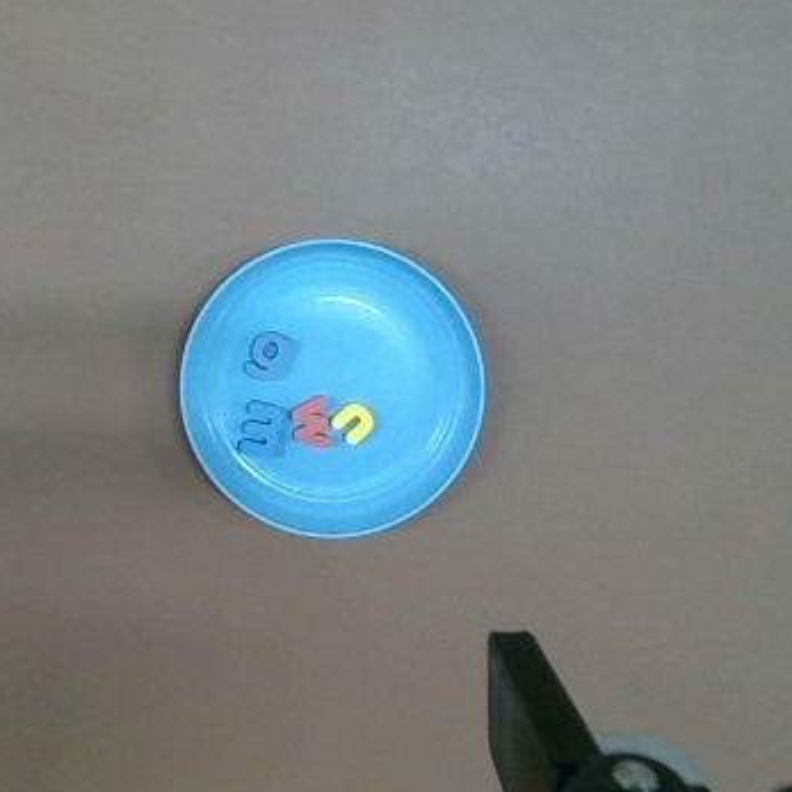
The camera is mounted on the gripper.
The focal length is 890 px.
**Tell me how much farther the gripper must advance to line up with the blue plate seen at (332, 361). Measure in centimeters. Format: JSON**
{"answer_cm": 42.3}

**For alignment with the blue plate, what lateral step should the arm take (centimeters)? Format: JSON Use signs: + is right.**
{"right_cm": 4.4}

